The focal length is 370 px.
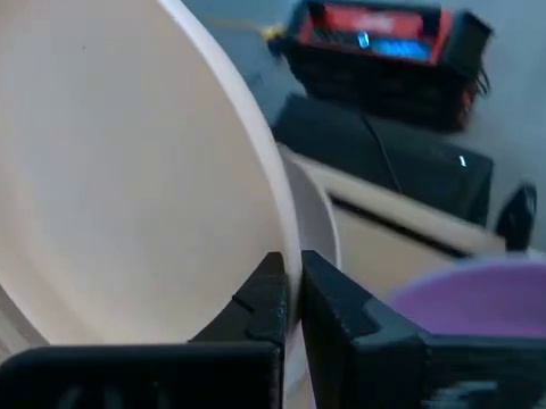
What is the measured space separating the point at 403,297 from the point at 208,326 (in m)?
0.15

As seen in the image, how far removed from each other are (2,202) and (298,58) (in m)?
1.06

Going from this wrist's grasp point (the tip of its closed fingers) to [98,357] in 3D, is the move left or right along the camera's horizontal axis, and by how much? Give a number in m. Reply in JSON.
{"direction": "left", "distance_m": 0.022}

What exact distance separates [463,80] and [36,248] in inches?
37.47

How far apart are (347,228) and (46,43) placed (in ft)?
1.05

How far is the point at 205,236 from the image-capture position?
123 millimetres

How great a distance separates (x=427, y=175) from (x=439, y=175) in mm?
22

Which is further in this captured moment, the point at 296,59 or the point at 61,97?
the point at 296,59

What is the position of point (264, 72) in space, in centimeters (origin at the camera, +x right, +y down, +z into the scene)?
(-3.7, -54.4, 151.5)

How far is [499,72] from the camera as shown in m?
1.16

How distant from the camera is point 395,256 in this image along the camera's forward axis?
0.37 meters

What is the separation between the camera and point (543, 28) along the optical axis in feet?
3.78

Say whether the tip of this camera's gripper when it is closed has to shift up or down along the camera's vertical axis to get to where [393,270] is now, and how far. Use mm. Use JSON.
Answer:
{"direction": "down", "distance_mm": 47}

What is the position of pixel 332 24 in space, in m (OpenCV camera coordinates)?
(0.160, -0.486, 1.000)

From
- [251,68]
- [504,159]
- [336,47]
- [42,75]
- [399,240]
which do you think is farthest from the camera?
[251,68]

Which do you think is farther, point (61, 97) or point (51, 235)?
point (51, 235)

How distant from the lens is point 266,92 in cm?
148.2

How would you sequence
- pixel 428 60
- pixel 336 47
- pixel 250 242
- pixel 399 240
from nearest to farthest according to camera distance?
pixel 250 242 → pixel 399 240 → pixel 428 60 → pixel 336 47

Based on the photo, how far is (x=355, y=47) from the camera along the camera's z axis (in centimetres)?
96.1

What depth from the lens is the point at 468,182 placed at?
0.70 meters

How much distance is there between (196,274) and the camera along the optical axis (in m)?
0.13

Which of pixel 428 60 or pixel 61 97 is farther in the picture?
pixel 428 60

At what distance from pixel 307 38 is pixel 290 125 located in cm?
30.8

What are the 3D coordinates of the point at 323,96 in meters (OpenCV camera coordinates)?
(0.167, -0.361, 1.235)

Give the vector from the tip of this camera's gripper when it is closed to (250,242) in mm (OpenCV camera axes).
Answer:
(-13, -7, 2)

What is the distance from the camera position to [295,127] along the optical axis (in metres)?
0.88

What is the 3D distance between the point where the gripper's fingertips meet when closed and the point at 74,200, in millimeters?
106
